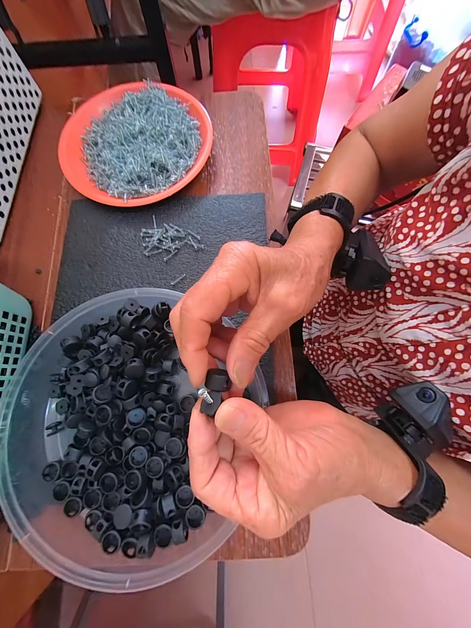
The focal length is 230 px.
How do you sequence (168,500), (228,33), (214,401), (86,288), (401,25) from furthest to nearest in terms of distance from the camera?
(401,25)
(228,33)
(86,288)
(168,500)
(214,401)

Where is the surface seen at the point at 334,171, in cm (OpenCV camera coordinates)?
(9.8, -14.2, 22.6)

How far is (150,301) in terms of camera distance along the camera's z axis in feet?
0.762

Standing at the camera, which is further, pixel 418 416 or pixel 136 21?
pixel 136 21

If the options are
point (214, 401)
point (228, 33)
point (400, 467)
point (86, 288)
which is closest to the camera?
point (214, 401)

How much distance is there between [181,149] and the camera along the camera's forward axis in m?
0.296

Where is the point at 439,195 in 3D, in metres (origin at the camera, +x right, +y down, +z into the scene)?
(0.166, -0.097, 0.186)

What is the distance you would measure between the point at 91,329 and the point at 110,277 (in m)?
0.067

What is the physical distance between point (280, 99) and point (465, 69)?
104.7 cm

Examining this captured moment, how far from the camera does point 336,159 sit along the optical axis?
23.1 centimetres

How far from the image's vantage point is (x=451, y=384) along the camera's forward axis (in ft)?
0.611

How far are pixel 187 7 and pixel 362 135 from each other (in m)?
0.584

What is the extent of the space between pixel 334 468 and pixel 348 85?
4.547 ft

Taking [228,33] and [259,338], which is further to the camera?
[228,33]

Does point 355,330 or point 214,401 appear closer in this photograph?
point 214,401

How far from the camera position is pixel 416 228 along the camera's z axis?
0.655 feet

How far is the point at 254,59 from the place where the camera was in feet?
2.572

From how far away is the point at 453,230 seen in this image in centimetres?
17.6

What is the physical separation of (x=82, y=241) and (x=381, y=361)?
384 millimetres

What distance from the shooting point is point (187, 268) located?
27.0 centimetres

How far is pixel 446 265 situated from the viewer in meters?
0.180

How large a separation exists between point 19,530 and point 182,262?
0.900ft

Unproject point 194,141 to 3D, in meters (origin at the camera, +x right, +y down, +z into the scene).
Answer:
(-0.054, -0.224, 0.296)
